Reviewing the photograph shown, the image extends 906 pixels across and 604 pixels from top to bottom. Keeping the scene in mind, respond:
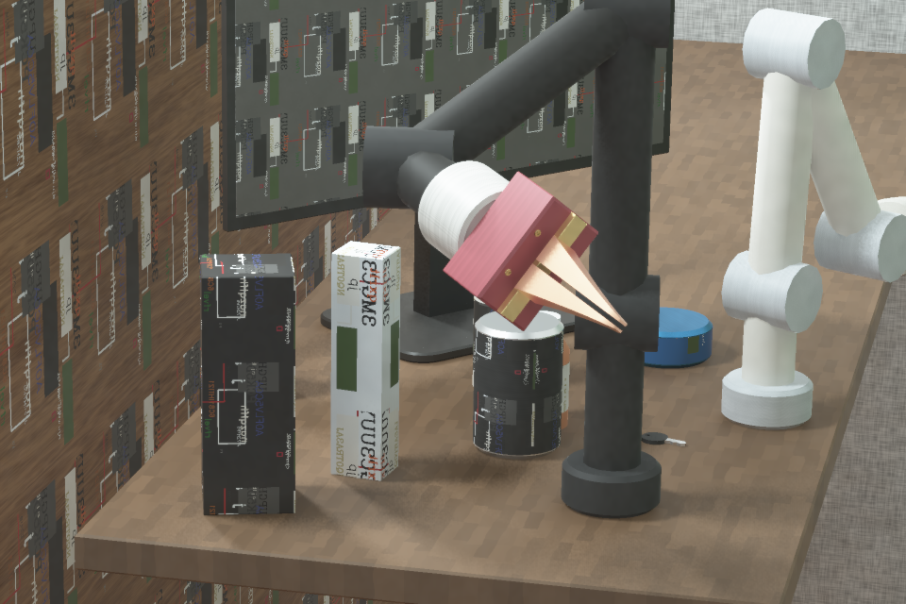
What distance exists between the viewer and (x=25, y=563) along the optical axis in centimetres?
266.2

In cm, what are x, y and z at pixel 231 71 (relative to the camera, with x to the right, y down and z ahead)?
(-19.3, -20.2, 259.7)

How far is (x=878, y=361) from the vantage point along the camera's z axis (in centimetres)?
417.6

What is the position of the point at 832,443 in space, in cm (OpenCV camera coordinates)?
(32.3, 12.0, 252.5)

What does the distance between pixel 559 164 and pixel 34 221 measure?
0.532 metres

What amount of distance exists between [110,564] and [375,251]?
1.075 ft

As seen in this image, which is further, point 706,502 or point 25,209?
point 25,209

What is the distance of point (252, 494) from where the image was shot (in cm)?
233.4

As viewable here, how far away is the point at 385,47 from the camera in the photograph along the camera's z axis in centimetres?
269.3

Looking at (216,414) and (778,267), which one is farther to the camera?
(778,267)

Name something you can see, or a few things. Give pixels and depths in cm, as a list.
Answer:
- box (365, 360): 238.9 cm

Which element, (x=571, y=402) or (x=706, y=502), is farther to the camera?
(x=571, y=402)

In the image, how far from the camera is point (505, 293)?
2.061 m

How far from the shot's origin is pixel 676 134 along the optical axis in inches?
140.85

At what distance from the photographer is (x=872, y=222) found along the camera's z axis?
2.544m

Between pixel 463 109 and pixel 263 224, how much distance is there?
493mm

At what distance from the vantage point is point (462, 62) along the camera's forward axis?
108.35 inches

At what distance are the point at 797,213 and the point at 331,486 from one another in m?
0.465
